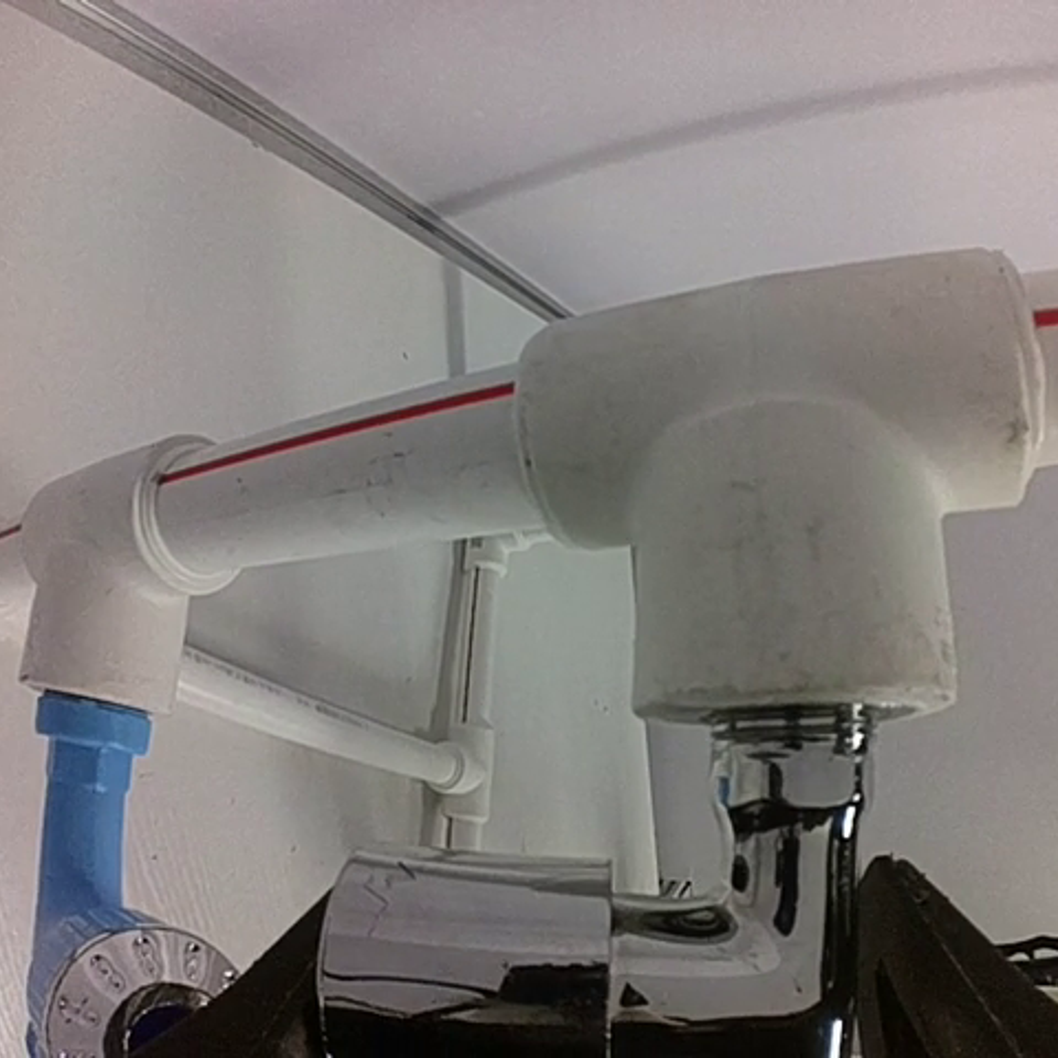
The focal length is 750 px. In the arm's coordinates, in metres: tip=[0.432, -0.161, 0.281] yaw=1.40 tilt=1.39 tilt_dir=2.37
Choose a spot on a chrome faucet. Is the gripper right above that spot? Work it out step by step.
Chrome faucet: at (620, 951)
Where the gripper would land: (130, 837)
Offset right in the picture: about -0.028 m (measured in the arm's xy plane; from this camera angle, the point appears right of the landing spot)
Offset up in the picture: about -0.006 m
Picture right, in the arm's axes = (cos(yaw), sin(yaw)) = (cos(1.40), sin(1.40)) = (0.170, 0.985)
Picture up, in the arm's axes = (-sin(yaw), cos(yaw)) = (-0.985, 0.170)
Move = offset right * picture right + offset up * picture up = -0.028 * (0.170, 0.985) + (-0.006) * (-0.985, 0.170) = (0.001, -0.029) m
Goal = tip + move = (0.432, -0.161) + (0.001, -0.029) = (0.433, -0.190) m
Distance to move = sqrt(0.001^2 + (-0.029)^2) = 0.029 m
Lined up (within 0.02 m)? 0.029 >= 0.02, so no
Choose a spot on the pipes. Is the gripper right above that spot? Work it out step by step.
Pipes: at (355, 437)
Where the gripper would land: (130, 837)
Offset right in the picture: about -0.028 m (measured in the arm's xy plane; from this camera angle, the point appears right of the landing spot)
Offset up in the picture: about 0.064 m
Picture right, in the arm's axes = (cos(yaw), sin(yaw)) = (cos(1.40), sin(1.40)) = (0.170, 0.985)
Picture up, in the arm's axes = (-sin(yaw), cos(yaw)) = (-0.985, 0.170)
Move = offset right * picture right + offset up * picture up = -0.028 * (0.170, 0.985) + 0.064 * (-0.985, 0.170) = (-0.068, -0.017) m
Goal = tip + move = (0.432, -0.161) + (-0.068, -0.017) = (0.364, -0.178) m
Distance to move = sqrt((-0.068)^2 + (-0.017)^2) = 0.070 m
Lined up (within 0.02 m)? 0.070 >= 0.02, so no
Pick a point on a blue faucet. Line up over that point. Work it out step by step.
Blue faucet: at (89, 862)
Where the gripper would land: (130, 837)
Offset right in the picture: about -0.011 m
Offset up in the picture: about -0.007 m
Picture right, in the arm's axes = (cos(yaw), sin(yaw)) = (cos(1.40), sin(1.40)) = (0.170, 0.985)
Picture up, in the arm's axes = (-sin(yaw), cos(yaw)) = (-0.985, 0.170)
Move = offset right * picture right + offset up * picture up = -0.011 * (0.170, 0.985) + (-0.007) * (-0.985, 0.170) = (0.005, -0.012) m
Goal = tip + move = (0.432, -0.161) + (0.005, -0.012) = (0.437, -0.173) m
Distance to move = sqrt(0.005^2 + (-0.012)^2) = 0.013 m
Lined up before the move (within 0.02 m)? 0.013 < 0.02, so yes
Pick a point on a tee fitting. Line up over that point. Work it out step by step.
Tee fitting: at (783, 488)
Where the gripper would land: (130, 837)
Offset right in the picture: about -0.034 m (measured in the arm's xy plane; from this camera angle, the point appears right of the landing spot)
Offset up in the picture: about 0.040 m
Picture right, in the arm's axes = (cos(yaw), sin(yaw)) = (cos(1.40), sin(1.40)) = (0.170, 0.985)
Picture up, in the arm's axes = (-sin(yaw), cos(yaw)) = (-0.985, 0.170)
Move = offset right * picture right + offset up * picture up = -0.034 * (0.170, 0.985) + 0.040 * (-0.985, 0.170) = (-0.045, -0.027) m
Goal = tip + move = (0.432, -0.161) + (-0.045, -0.027) = (0.387, -0.188) m
Distance to move = sqrt((-0.045)^2 + (-0.027)^2) = 0.052 m
Lined up before the move (within 0.02 m)? 0.052 >= 0.02, so no
